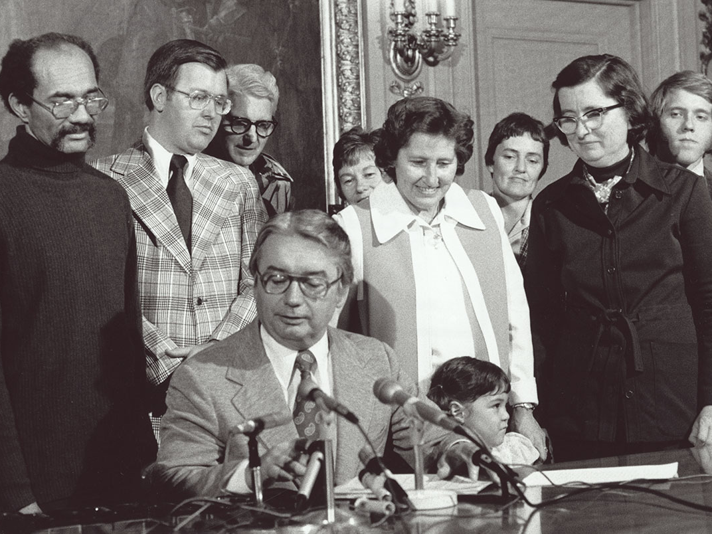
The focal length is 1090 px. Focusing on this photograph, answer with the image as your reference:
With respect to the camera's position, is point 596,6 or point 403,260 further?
point 596,6

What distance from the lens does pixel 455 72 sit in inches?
225

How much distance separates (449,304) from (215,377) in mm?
925

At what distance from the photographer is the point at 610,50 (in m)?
6.33

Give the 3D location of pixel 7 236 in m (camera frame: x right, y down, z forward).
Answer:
(-0.92, -0.08, 2.91)

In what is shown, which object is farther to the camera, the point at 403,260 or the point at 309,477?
the point at 403,260

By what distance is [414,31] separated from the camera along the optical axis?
18.3 ft

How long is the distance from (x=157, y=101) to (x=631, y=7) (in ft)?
12.4

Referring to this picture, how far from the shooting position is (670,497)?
6.85ft

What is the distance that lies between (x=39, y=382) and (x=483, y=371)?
1.25 metres

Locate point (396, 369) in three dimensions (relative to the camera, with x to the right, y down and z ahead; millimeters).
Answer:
(107, 268, 2858)

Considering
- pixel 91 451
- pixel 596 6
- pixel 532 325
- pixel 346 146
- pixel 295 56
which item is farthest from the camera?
pixel 596 6

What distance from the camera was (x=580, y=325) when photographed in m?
3.35

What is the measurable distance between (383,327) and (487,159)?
54.2 inches

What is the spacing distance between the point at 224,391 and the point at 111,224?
0.80m

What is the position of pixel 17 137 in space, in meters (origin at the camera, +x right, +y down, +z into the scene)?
(-0.94, -0.36, 3.04)

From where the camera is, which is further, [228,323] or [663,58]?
[663,58]

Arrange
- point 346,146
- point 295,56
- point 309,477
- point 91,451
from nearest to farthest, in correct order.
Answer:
point 309,477 → point 91,451 → point 346,146 → point 295,56

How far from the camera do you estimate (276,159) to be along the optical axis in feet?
16.9

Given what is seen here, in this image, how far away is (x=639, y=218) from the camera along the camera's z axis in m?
3.31

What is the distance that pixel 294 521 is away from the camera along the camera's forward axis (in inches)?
82.6

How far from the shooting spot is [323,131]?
5319 mm

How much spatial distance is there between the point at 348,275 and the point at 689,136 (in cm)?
184
